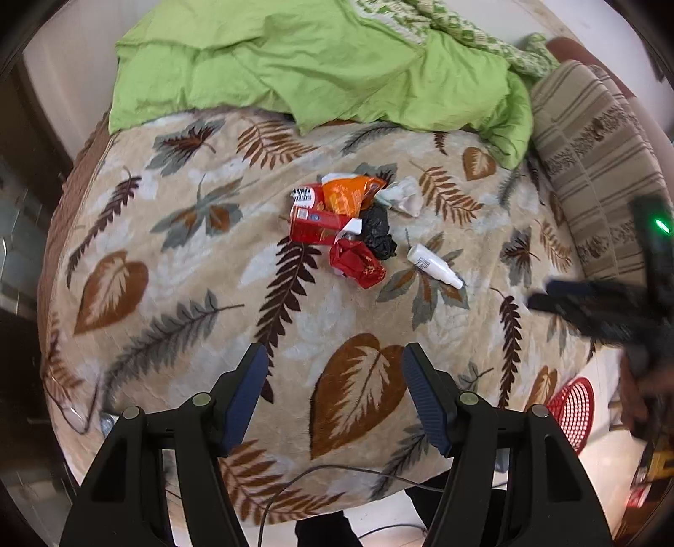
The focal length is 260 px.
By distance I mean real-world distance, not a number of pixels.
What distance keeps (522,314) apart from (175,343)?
55.3 centimetres

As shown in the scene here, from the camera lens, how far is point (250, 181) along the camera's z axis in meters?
0.374

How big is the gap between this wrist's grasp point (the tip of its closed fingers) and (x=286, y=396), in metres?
0.187

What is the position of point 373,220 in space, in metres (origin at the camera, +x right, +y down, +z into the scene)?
(0.052, -0.083, 0.353)

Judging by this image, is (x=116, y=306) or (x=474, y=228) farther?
(x=474, y=228)

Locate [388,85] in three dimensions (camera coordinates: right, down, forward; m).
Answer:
(0.115, -0.424, 0.439)

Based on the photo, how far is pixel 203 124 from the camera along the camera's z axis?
0.388 meters

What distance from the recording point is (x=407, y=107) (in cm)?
47.4

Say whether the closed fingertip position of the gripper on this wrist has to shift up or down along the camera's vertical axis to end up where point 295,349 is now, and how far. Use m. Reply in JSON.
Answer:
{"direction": "down", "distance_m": 0.048}

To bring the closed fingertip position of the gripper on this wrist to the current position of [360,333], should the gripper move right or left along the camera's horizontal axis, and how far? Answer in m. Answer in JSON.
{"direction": "right", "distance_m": 0.032}

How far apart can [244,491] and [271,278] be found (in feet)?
0.926

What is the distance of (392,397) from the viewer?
298 mm

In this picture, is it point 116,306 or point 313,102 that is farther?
point 313,102

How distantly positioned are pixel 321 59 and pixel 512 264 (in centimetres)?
52.6

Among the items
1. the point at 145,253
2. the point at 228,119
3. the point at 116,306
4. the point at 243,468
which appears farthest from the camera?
the point at 228,119

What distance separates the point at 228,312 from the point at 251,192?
0.604ft

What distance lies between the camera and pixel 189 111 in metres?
0.393

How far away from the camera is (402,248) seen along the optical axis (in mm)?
385

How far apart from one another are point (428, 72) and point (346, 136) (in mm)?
276

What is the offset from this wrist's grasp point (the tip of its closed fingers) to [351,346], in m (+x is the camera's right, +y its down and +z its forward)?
(0.020, 0.047, 0.186)

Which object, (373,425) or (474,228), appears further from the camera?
(474,228)

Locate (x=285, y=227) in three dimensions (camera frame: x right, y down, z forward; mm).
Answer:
(-70, -74, 356)

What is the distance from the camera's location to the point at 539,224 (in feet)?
1.605

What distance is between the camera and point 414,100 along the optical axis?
46.4 cm

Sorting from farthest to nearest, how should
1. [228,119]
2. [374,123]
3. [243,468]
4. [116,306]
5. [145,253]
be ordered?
1. [374,123]
2. [228,119]
3. [145,253]
4. [116,306]
5. [243,468]

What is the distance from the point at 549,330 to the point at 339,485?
1.552 ft

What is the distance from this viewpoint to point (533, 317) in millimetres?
385
